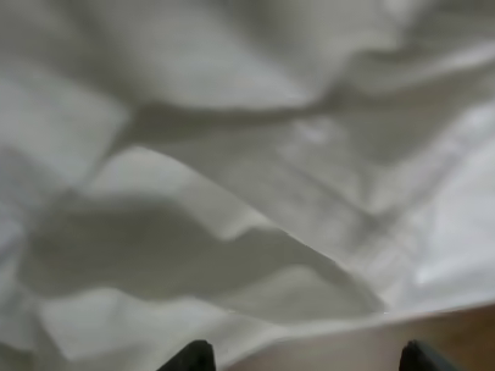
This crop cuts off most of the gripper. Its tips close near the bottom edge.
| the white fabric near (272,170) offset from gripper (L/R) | Left 13 millimeters. |
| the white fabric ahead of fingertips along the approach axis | 74 millimeters. |
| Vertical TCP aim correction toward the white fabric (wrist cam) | Up. |
